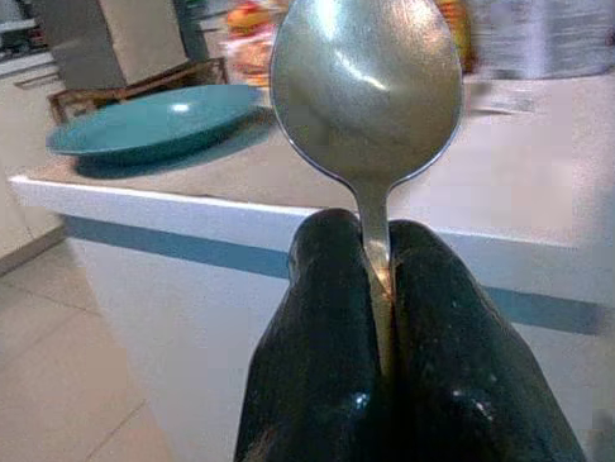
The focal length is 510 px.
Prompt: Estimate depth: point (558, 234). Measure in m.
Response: 0.252 m

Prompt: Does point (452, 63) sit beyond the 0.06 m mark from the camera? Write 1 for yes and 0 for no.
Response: 1

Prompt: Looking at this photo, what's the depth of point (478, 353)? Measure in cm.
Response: 6.1 cm

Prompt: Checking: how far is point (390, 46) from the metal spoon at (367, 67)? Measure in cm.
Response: 0.8 cm

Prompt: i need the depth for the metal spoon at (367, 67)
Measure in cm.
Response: 11.3 cm

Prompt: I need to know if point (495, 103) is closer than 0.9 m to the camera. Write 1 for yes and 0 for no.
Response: 1

